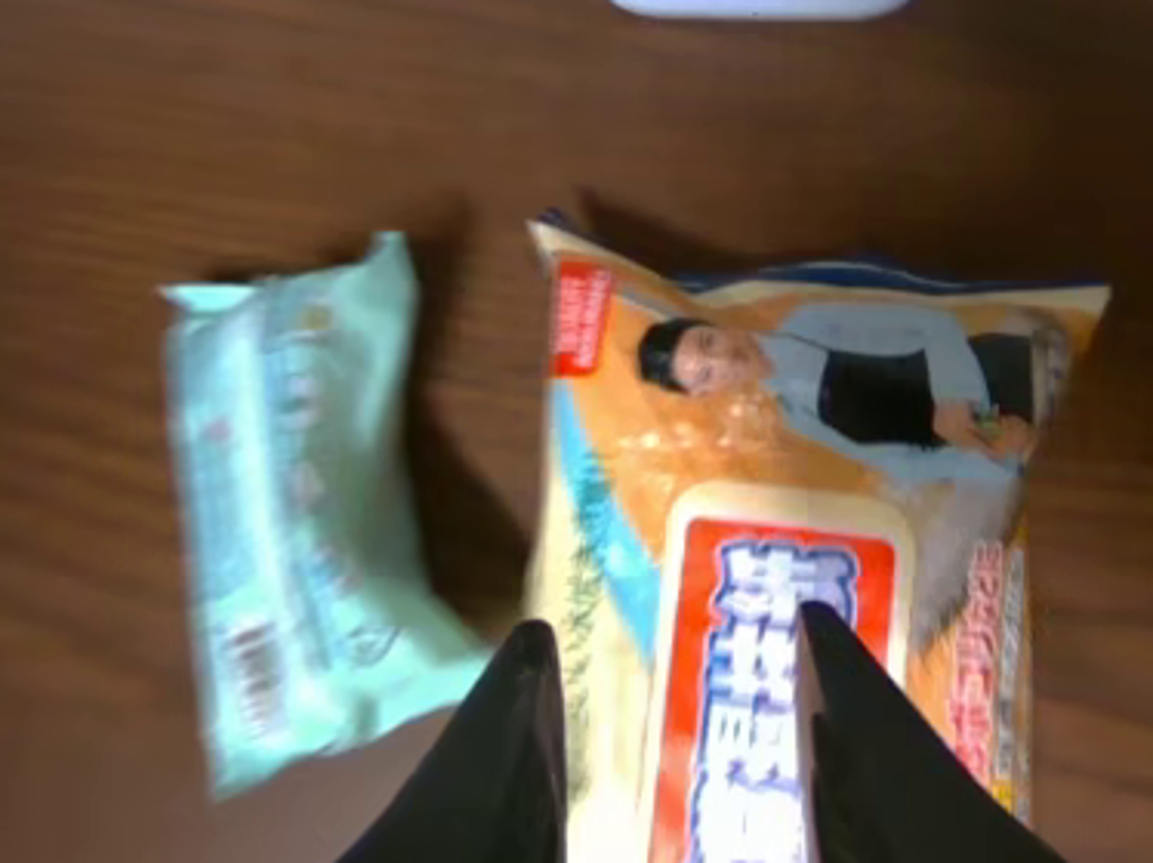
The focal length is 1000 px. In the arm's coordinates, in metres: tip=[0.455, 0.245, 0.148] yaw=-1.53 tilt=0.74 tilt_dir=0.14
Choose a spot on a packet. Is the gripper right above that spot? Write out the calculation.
Packet: at (334, 651)
Spot straight below the gripper: (711, 672)
Error right in the picture: about -0.078 m
Error up in the picture: about 0.004 m
Picture right, in the arm's axes = (cos(yaw), sin(yaw)) = (cos(-1.53), sin(-1.53)) = (0.041, -0.999)
Picture up, in the arm's axes = (-sin(yaw), cos(yaw)) = (0.999, 0.041)
Move = error right * picture right + error up * picture up = -0.078 * (0.041, -0.999) + 0.004 * (0.999, 0.041) = (0.001, 0.078) m
New position = tip + move = (0.455, 0.245) + (0.001, 0.078) = (0.456, 0.323) m
Distance to move = sqrt(0.001^2 + 0.078^2) = 0.078 m
Lined up (within 0.02 m)? 0.078 >= 0.02, so no
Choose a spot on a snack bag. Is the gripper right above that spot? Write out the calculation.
Snack bag: at (800, 408)
Spot straight below the gripper: (711, 672)
Error right in the picture: about 0.019 m
Error up in the picture: about 0.048 m
Picture right, in the arm's axes = (cos(yaw), sin(yaw)) = (cos(-1.53), sin(-1.53)) = (0.041, -0.999)
Picture up, in the arm's axes = (-sin(yaw), cos(yaw)) = (0.999, 0.041)
Move = error right * picture right + error up * picture up = 0.019 * (0.041, -0.999) + 0.048 * (0.999, 0.041) = (0.049, -0.017) m
New position = tip + move = (0.455, 0.245) + (0.049, -0.017) = (0.504, 0.228) m
Distance to move = sqrt(0.049^2 + (-0.017)^2) = 0.052 m
Lined up (within 0.02 m)? 0.052 >= 0.02, so no
